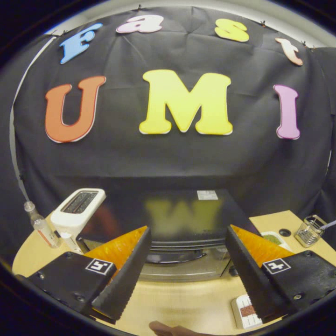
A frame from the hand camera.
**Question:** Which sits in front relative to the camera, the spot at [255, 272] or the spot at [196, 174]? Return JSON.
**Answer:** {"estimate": "spot at [255, 272]"}

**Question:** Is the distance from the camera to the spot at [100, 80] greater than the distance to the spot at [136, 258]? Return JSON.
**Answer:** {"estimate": true}

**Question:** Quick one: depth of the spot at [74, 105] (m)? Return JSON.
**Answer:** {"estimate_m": 0.539}

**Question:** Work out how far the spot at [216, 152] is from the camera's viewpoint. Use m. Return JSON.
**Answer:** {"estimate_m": 0.603}

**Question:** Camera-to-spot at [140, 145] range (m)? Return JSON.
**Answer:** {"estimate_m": 0.604}

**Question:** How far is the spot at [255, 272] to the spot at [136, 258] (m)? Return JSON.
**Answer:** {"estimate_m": 0.085}

